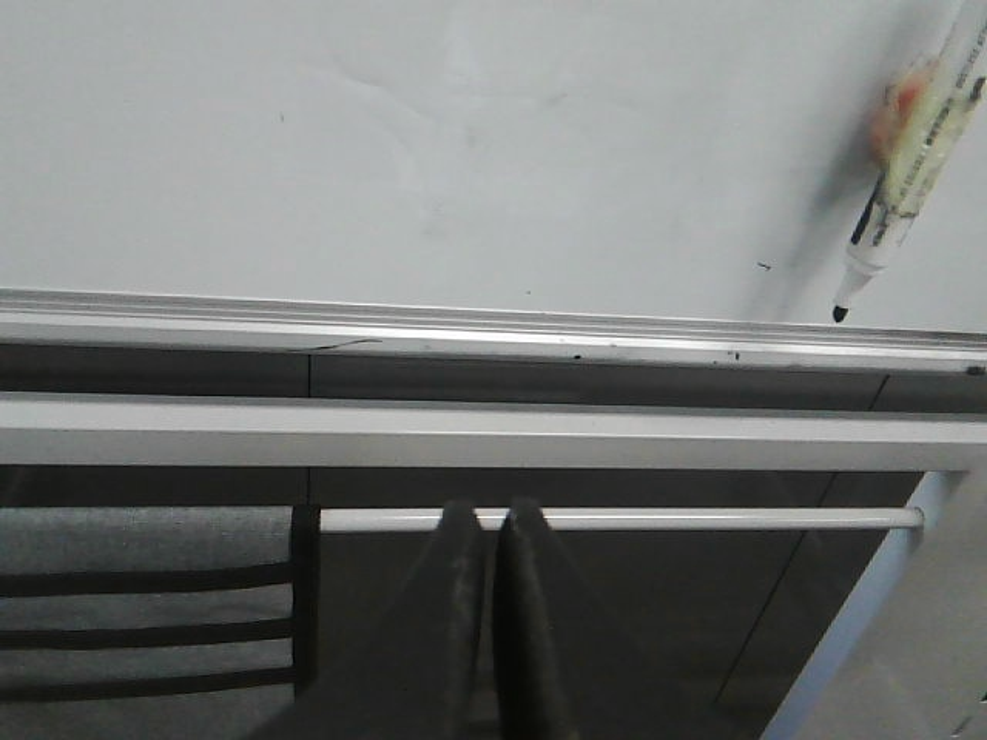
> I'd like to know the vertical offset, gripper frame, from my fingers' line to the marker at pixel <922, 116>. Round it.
Up 5 centimeters
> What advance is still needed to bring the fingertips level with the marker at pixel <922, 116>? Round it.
About 14 centimeters
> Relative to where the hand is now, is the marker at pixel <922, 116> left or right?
Right
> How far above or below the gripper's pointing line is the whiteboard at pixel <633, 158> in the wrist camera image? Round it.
Up 4 centimeters
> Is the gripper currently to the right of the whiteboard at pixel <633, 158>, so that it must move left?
Nope
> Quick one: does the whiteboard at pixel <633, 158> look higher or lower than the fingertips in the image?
Higher
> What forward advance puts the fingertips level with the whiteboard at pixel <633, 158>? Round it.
About 15 centimeters
